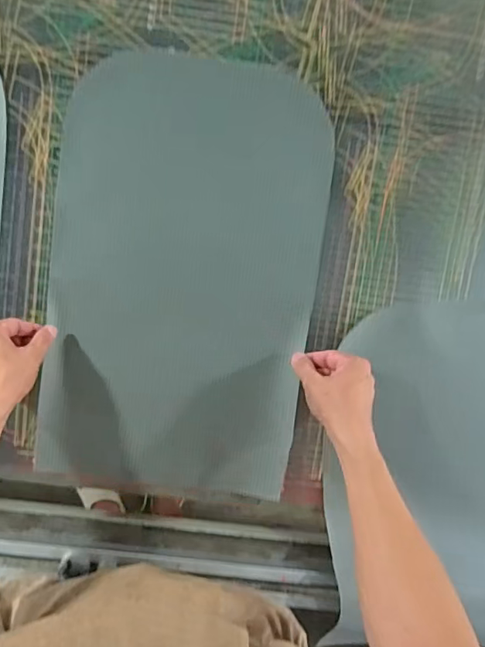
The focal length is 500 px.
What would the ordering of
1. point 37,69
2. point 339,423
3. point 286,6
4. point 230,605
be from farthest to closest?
point 286,6
point 37,69
point 339,423
point 230,605

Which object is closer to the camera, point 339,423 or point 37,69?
point 339,423

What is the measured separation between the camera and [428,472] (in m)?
0.71

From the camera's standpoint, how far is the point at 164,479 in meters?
0.62

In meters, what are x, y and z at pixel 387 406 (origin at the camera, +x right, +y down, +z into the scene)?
(0.189, 0.119, 0.699)

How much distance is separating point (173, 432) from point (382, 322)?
0.30 meters

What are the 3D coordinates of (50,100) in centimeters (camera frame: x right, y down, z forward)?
(-22.9, -25.3, 61.6)

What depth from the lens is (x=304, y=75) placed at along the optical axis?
2.220ft

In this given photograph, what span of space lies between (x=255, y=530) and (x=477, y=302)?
409mm

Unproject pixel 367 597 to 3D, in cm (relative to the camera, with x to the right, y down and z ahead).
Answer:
(11.5, 25.6, 44.7)

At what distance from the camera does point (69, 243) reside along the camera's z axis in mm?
606

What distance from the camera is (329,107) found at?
2.237 ft

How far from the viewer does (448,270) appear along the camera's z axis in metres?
0.71

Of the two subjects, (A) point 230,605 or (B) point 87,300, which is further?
(B) point 87,300

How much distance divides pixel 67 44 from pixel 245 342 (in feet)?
1.31

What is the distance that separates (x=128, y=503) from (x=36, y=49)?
3.540 feet

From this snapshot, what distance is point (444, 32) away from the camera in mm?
720

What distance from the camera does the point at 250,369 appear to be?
0.65 meters

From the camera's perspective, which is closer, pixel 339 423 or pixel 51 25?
pixel 339 423

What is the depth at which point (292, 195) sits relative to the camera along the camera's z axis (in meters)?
0.67

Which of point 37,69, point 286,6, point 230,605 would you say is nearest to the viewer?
point 230,605

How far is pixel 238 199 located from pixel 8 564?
0.55 meters

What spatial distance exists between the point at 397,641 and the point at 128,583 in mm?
254
